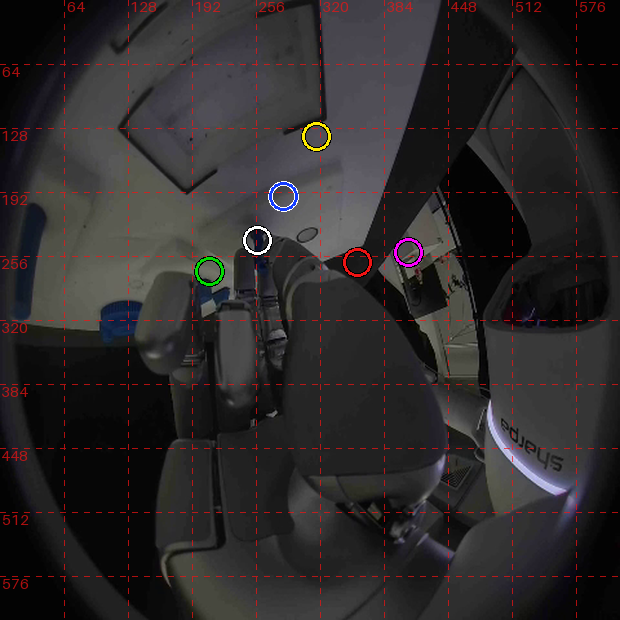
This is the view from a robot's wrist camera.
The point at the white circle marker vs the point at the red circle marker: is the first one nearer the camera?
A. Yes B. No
A.
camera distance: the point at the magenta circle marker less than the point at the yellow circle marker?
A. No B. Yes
A.
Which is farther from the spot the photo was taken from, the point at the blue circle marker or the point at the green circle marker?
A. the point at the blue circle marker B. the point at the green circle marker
B.
